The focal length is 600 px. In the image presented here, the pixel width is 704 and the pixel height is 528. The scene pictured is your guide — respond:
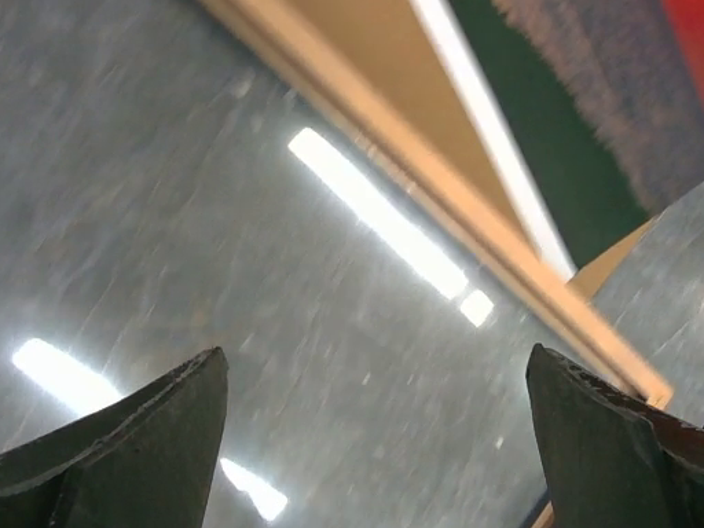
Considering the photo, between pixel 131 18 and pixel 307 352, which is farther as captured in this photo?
pixel 307 352

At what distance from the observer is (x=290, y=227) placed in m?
0.31

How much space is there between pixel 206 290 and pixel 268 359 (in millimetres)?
48

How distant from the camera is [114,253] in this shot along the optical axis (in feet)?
0.95

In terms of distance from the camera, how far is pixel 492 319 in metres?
0.35

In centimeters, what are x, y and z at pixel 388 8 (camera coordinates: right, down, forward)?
(1.9, -13.2, 31.4)

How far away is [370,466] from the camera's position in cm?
33.5

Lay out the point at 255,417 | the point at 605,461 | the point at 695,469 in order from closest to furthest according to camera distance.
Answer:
1. the point at 695,469
2. the point at 605,461
3. the point at 255,417

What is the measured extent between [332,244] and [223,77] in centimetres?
9.8

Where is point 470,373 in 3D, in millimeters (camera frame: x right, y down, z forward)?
(70, 65, 346)

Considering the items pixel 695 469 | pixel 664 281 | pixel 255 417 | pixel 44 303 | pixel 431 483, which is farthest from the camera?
pixel 664 281

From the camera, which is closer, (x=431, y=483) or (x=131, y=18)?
(x=131, y=18)

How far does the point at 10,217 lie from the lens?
278 millimetres

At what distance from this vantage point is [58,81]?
27.9 centimetres

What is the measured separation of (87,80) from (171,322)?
0.389ft

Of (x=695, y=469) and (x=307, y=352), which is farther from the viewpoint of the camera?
(x=307, y=352)

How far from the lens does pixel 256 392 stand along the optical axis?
0.31 m

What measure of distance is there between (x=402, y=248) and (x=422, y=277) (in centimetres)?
2.0

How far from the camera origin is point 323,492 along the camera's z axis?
0.33 metres

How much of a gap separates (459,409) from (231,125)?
0.20m

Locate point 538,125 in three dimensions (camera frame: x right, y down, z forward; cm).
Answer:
(10.8, -8.0, 34.2)

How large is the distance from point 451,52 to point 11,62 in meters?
0.21

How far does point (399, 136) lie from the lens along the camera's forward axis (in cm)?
29.4
